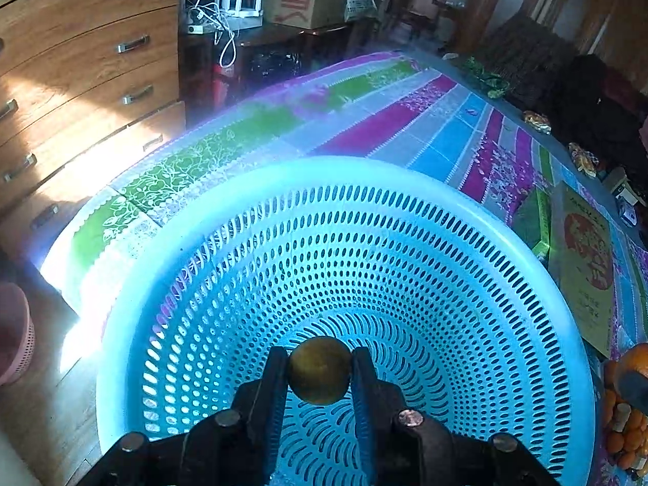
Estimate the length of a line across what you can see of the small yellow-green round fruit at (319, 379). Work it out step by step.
Real size ~ 2.7 cm
Endpoints: (319, 336), (319, 405)
Size in the image = 405 - 336 = 69 px
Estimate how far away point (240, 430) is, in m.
0.074
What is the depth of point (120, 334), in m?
0.129
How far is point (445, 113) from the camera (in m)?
0.622
